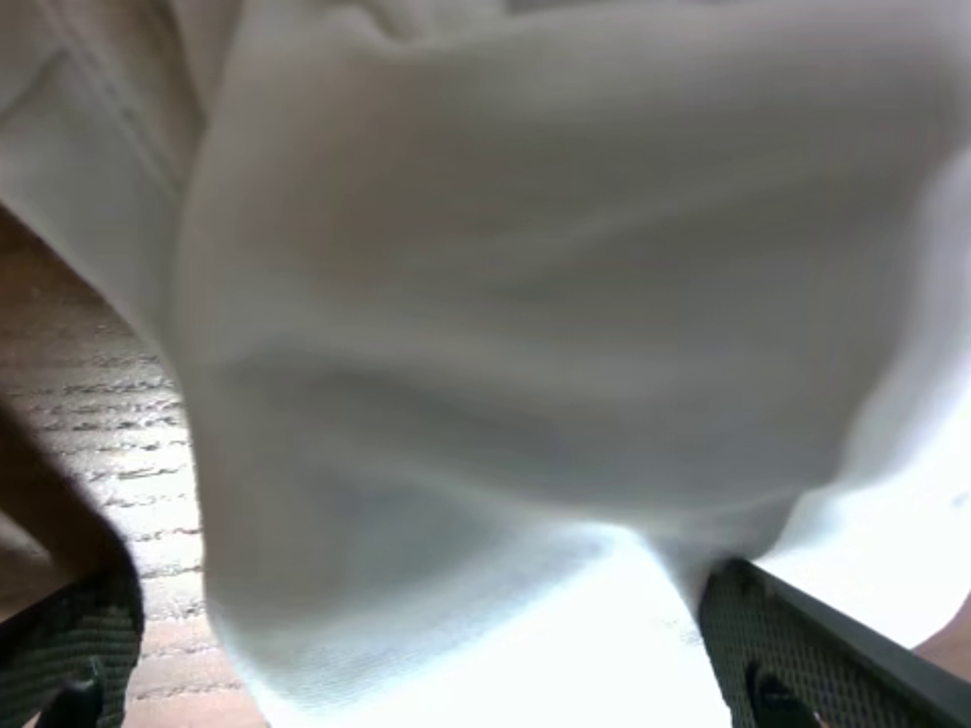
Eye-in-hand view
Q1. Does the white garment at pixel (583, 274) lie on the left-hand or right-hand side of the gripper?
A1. Right

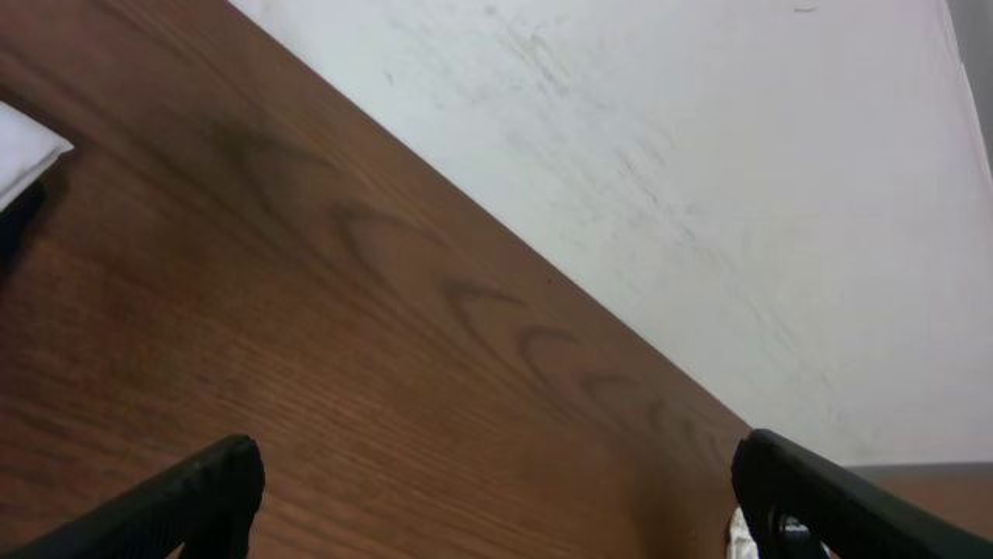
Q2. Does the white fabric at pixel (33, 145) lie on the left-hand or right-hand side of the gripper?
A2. Left

